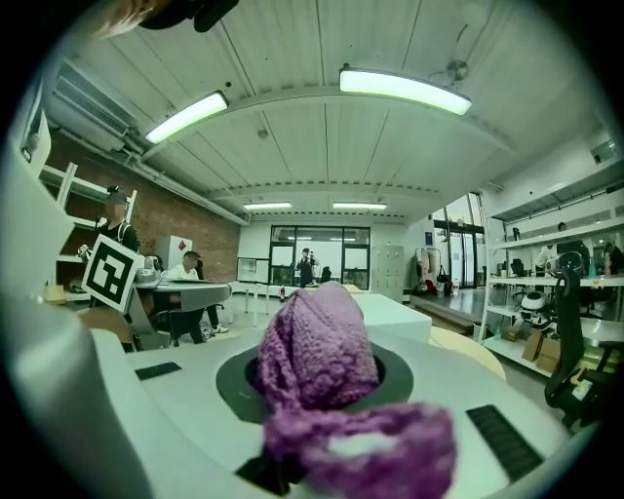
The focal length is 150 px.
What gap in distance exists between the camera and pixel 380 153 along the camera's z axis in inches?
76.59

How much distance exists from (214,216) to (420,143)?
5032 millimetres

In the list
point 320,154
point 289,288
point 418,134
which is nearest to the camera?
point 418,134

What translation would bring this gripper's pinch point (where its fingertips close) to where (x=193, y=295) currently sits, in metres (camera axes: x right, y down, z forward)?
(-0.157, 0.007, 0.053)

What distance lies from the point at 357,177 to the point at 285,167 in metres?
1.409

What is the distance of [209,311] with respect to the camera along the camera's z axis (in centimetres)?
183.5

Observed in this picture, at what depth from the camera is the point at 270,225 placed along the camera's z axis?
202.88 inches

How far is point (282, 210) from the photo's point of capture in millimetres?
4686

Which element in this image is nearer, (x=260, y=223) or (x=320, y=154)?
(x=320, y=154)

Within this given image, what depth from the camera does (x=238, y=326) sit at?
230.0cm

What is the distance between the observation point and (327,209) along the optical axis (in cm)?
448.1

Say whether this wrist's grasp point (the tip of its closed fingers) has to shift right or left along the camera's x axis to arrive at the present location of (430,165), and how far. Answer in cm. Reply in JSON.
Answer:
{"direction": "right", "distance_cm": 199.8}

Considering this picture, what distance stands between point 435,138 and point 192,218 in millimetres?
5011

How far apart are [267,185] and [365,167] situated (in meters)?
2.102

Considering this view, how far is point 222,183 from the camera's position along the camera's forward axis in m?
2.947

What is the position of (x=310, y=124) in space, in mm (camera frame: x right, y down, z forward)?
(-63, -1622, 1536)

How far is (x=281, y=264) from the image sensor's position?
514.8cm

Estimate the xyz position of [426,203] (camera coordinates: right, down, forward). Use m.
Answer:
(2.990, -1.291, 3.311)

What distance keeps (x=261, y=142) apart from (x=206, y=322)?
311.1 cm

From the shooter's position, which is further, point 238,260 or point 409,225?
point 409,225

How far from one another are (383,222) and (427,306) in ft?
9.745

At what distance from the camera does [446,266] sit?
4.358 metres

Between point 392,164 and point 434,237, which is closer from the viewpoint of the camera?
point 392,164

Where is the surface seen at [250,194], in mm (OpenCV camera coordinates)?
(-1513, -1314, 3121)

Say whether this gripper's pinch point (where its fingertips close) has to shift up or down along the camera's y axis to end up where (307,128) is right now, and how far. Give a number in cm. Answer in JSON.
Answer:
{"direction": "up", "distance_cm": 167.1}

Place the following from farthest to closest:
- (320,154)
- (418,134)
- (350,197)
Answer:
(350,197), (320,154), (418,134)

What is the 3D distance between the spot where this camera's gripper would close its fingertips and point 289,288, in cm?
480.0
